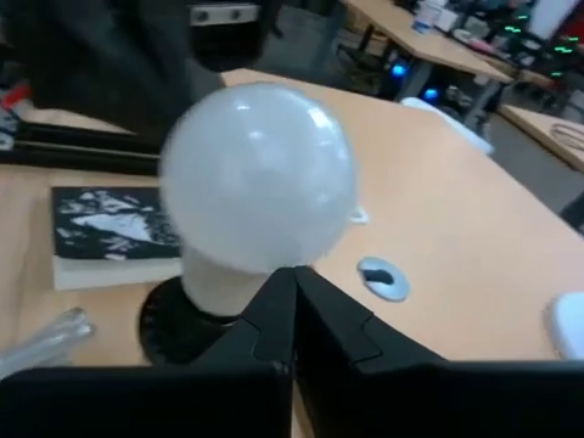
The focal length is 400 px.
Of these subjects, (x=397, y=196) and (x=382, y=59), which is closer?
(x=397, y=196)

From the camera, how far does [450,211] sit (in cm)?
78.7

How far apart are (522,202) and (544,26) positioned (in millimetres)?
3096

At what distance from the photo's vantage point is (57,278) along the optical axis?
0.358 metres

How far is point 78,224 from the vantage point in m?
0.403

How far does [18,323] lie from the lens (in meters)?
0.324

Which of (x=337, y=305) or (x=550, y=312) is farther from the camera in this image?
(x=550, y=312)

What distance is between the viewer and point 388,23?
2.459 m

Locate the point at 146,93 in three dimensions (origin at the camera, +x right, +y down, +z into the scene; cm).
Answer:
(-5.2, -4.5, 13.7)

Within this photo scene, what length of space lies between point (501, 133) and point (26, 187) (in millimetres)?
3847

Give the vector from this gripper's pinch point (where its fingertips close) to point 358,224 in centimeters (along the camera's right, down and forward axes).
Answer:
(10.0, -0.9, 52.0)

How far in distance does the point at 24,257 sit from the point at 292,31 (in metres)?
3.845

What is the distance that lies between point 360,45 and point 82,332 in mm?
3815

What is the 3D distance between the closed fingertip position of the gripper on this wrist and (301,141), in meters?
0.043

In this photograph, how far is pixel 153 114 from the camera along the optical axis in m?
0.140

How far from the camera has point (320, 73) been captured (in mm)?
3462

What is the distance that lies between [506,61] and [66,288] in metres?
3.339

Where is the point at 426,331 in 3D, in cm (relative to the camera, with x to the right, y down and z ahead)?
(16.6, 14.0, 50.3)

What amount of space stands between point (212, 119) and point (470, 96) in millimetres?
3547

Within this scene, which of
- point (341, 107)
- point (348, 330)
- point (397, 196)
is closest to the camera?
point (348, 330)

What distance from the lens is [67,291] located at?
14.29 inches

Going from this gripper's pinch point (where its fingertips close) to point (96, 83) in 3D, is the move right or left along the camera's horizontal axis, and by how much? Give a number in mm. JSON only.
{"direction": "left", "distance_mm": 78}

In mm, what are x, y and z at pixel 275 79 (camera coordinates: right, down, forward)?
(-43, -356, 1009)

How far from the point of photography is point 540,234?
0.853 m

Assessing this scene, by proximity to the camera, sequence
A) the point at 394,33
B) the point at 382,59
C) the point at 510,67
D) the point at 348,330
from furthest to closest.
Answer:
the point at 382,59, the point at 510,67, the point at 394,33, the point at 348,330

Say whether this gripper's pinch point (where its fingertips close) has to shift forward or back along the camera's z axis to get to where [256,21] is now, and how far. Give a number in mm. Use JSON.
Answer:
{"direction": "forward", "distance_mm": 106}

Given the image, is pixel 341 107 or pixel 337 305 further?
pixel 341 107
